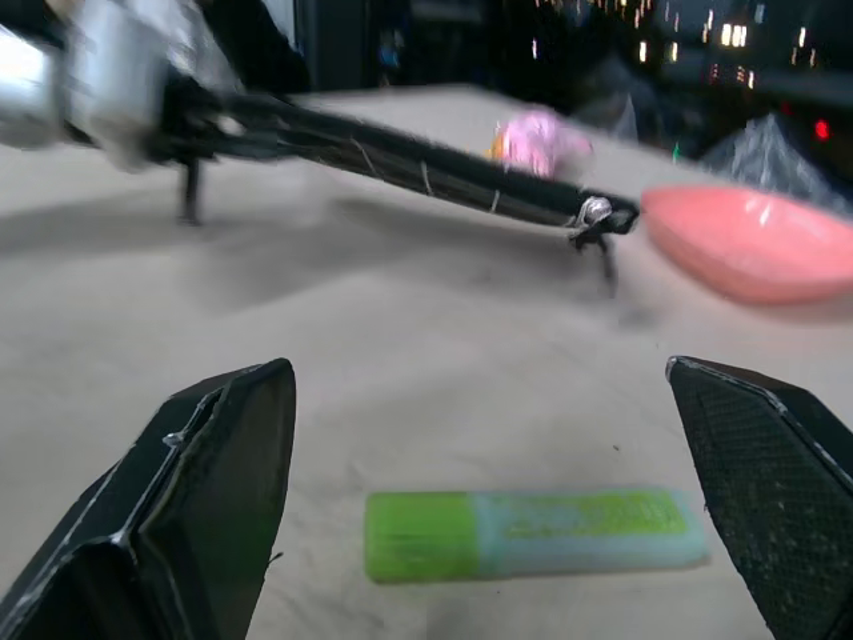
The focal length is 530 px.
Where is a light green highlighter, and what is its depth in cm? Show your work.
Position in the image: (421, 536)
Endpoints: (535, 493), (537, 573)
Apparent span = √((537 − 535)² + (573 − 493)²) = 80 px
Physical span ≈ 2.6 cm
Depth = focal length × physical span / apparent span = 530 × 2.6 / 80 = 17.2 cm
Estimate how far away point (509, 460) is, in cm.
20.2
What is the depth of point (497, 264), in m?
0.333
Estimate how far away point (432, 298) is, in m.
0.297
